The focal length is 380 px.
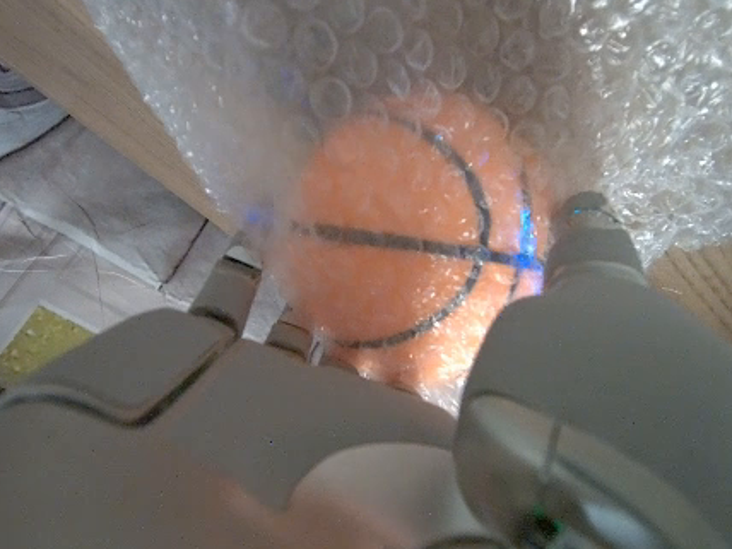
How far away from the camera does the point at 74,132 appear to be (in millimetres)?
383

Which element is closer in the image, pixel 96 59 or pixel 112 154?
pixel 96 59

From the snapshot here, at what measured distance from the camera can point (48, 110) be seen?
0.37 meters

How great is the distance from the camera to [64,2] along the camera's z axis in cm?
24.0

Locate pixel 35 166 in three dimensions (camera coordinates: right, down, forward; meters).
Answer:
(-0.321, -0.096, 0.365)

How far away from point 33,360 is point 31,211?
5.17 inches

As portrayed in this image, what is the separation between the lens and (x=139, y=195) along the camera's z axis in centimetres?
40.8

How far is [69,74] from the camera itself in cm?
30.7

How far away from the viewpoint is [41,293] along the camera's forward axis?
1.141 ft

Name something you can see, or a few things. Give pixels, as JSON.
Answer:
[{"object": "wrap", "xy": [698, 94]}, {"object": "ball", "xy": [407, 240]}]

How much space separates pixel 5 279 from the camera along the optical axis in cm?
33.8

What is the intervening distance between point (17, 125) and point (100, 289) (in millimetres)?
163

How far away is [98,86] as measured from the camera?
30.2 centimetres

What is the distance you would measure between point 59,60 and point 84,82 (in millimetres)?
20

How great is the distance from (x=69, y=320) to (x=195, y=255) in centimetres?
12.7

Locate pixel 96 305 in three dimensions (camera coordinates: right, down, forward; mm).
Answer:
(-262, 28, 366)
